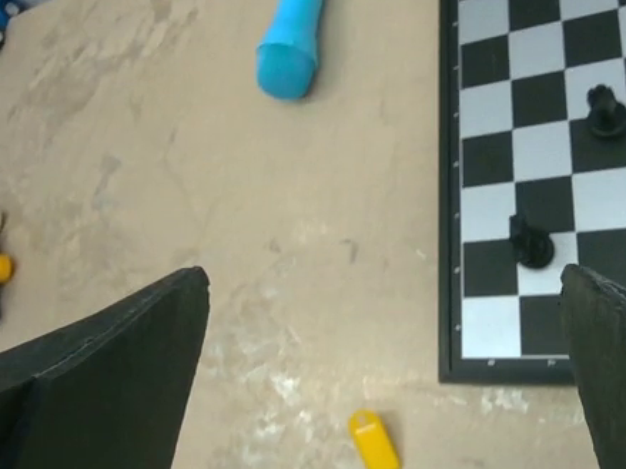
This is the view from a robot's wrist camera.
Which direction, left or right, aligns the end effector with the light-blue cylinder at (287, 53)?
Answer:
Left.
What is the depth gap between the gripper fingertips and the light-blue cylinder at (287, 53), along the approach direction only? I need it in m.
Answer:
0.333 m.
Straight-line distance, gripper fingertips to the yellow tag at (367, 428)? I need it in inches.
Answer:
10.7 in.
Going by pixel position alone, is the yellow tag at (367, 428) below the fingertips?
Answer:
Yes.
